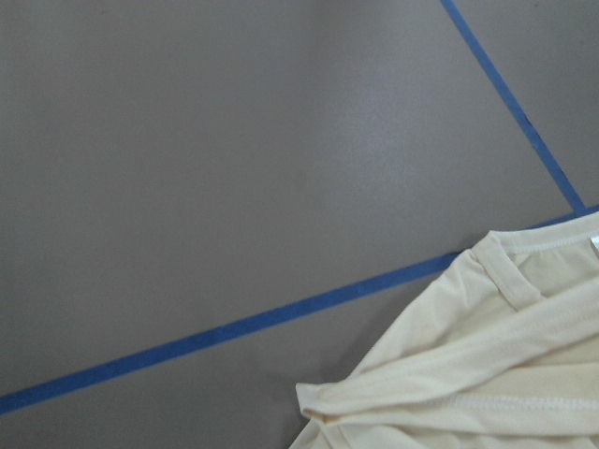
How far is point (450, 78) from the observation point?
33.5 cm

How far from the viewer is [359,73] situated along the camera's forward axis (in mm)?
336

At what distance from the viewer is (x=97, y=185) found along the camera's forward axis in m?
0.298

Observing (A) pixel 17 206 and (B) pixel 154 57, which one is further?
(B) pixel 154 57

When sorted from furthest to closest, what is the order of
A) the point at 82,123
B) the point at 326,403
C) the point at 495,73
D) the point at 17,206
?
1. the point at 495,73
2. the point at 82,123
3. the point at 17,206
4. the point at 326,403

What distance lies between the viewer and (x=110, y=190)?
0.975ft

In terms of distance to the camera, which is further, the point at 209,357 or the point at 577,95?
the point at 577,95

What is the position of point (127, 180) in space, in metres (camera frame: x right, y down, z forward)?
(-0.119, -0.032, 0.300)

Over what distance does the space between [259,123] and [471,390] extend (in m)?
0.223

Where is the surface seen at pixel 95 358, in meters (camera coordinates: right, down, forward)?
(-0.120, 0.078, 0.256)

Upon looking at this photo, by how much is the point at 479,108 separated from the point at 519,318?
0.156m

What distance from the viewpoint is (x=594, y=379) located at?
0.807 ft

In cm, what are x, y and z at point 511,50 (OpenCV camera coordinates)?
(16.9, -14.0, 34.6)

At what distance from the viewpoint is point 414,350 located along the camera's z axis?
260 millimetres

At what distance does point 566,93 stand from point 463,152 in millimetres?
102

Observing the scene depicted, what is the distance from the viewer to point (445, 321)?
267 mm

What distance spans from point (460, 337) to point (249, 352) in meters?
0.128

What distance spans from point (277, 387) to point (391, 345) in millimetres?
72

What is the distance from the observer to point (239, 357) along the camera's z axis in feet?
0.844

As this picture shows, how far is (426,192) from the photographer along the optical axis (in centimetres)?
29.9

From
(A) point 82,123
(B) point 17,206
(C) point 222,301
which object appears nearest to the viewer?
(C) point 222,301

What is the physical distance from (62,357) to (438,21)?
1.204ft
